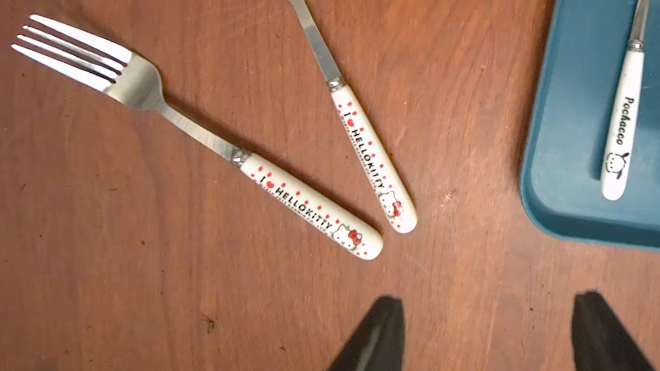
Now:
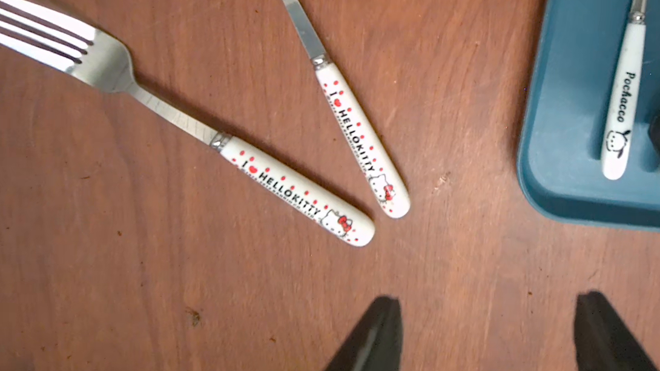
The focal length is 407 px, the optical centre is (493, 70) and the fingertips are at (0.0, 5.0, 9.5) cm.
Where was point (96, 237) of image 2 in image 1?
[121, 246]
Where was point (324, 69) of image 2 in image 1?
[339, 91]
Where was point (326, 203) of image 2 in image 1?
[337, 217]
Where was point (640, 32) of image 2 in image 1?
[639, 59]
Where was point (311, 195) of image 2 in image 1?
[324, 210]
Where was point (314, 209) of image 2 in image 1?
[326, 224]
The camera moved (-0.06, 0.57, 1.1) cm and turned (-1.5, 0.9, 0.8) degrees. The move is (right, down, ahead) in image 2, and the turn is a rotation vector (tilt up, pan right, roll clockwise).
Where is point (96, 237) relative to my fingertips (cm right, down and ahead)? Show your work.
Same point in image 1: (121, 246)
Lens distortion: small
Without the rotation = (121, 246) rotated by (1.5, -0.9, -0.8) degrees = (116, 241)
Parallax in x = 116 - 96 = 20 px
Pixels from centre = 116 - 493 = -377 px
Depth = (focal length · move right - pixels from centre · move ahead) / parallax = (407 · (-0.06) - (-377) · 1.1) / 20 = (-24.42 - (-414.7)) / 20 = 390.28 / 20 = 19.5 cm
Right of the camera ≈ -19.1 cm
Down from the camera ≈ 7.5 cm
Offset = (right, down, depth) - fingertips = (-19.1, 7.5, 19.5) - (0.0, 5.0, 9.5) = (-19.1, 2.5, 10.0) cm
Between the fingers? no
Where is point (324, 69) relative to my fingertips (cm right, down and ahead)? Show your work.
Same point in image 1: (339, 91)
Lens distortion: small, but non-square pixels can throw off triangulation
Estimated depth ≈ 18.6 cm
Right of the camera = (x - centre x) · depth / focal length = (324 - 493) · 18.6 / 407 = -7.7 cm
Down from the camera = (y - centre y) · depth / focal length = (69 - 70) · 18.6 / 407 = 0.0 cm
Offset = (right, down, depth) - fingertips = (-7.7, 0.0, 18.6) - (0.0, 5.0, 9.5) = (-7.7, -5.0, 9.1) cm
Between the fingers? no
